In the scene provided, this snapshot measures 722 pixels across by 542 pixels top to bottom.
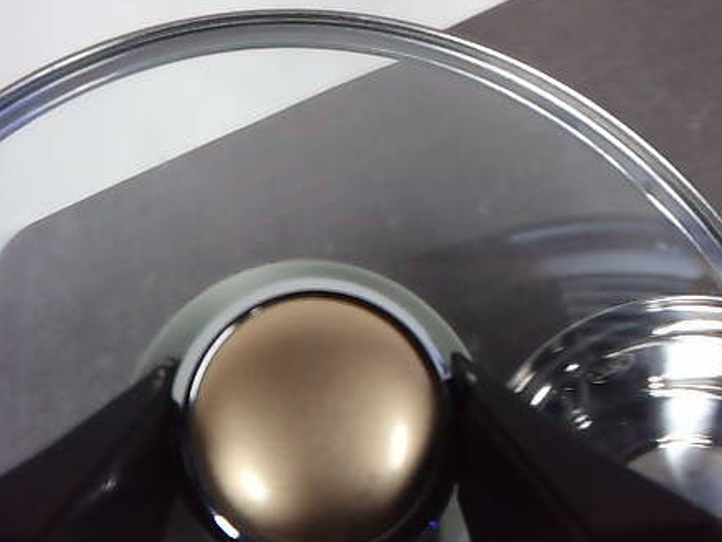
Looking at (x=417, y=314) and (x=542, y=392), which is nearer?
(x=417, y=314)

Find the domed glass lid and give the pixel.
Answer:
(271, 147)

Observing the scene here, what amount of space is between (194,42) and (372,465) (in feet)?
0.336

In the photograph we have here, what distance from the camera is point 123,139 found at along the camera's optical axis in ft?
2.544

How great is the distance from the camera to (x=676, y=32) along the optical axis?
0.686m

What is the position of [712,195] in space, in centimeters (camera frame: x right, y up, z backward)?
(27.1, 5.9, -59.8)

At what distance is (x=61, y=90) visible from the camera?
0.156 m

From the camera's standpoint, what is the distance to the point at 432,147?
691 mm

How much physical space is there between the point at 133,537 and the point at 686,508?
0.227 feet

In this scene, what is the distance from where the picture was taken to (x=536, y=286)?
0.556 meters

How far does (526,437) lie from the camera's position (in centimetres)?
10.5

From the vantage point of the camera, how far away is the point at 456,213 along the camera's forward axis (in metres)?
0.639

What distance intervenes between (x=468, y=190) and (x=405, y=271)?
0.091 metres

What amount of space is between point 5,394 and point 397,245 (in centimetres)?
42.8

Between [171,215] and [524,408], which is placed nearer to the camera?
[524,408]

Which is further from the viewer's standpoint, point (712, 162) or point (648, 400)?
point (712, 162)

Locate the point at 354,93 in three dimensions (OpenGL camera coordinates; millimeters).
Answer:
(-7, 184, -767)

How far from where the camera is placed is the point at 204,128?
78.7 centimetres
